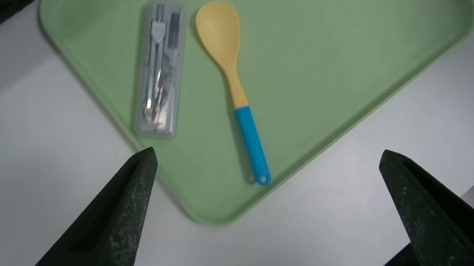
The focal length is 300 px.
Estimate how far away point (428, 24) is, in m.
0.328
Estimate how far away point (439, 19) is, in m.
0.330
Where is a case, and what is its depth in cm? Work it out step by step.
Pixel: (160, 74)
Edges: (140, 67), (180, 71)
Size in pixels = √((180 - 140)² + (71 - 67)²) = 40 px
Physical size ≈ 3.6 cm
Depth = focal length · physical size / size in pixels = 300 · 3.6 / 40 = 27.0 cm
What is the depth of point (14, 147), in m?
0.267
